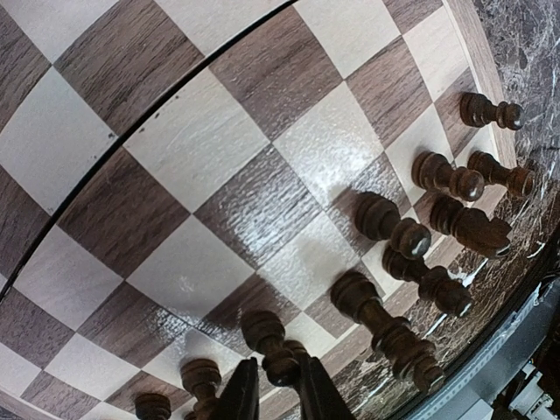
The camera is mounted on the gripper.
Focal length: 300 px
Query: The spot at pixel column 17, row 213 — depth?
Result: 6.5 cm
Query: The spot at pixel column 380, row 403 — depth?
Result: 22.8 cm
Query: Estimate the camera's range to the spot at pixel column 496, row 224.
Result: 9.4 cm
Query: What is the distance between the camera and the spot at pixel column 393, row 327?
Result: 8.8 cm
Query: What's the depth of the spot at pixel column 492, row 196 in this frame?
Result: 13.5 cm
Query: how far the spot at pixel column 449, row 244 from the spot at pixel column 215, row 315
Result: 11.6 cm
